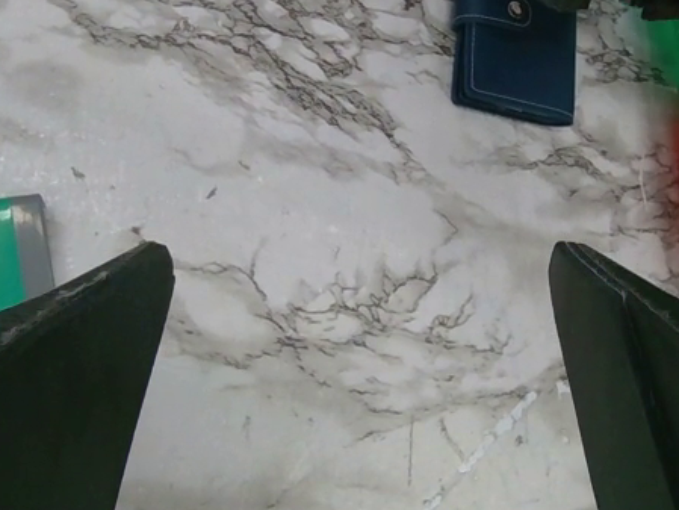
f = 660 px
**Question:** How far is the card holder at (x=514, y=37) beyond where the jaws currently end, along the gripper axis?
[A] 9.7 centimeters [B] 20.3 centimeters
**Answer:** B

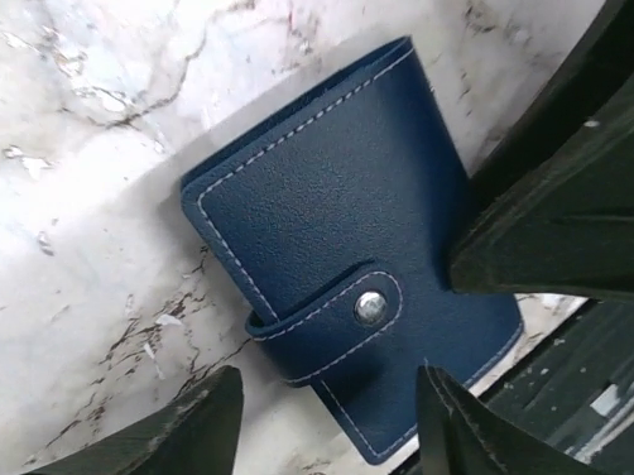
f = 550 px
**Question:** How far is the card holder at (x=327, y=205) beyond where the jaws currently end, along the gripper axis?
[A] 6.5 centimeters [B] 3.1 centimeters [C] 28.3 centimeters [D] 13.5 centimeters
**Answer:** B

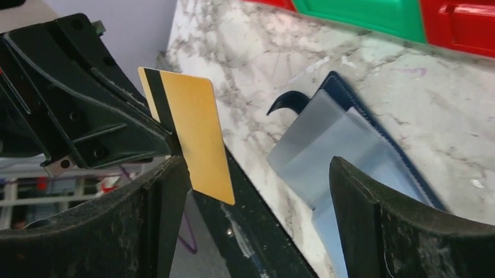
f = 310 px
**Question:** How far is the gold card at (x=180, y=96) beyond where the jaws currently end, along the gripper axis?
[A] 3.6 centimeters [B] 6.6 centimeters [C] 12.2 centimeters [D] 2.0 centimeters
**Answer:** A

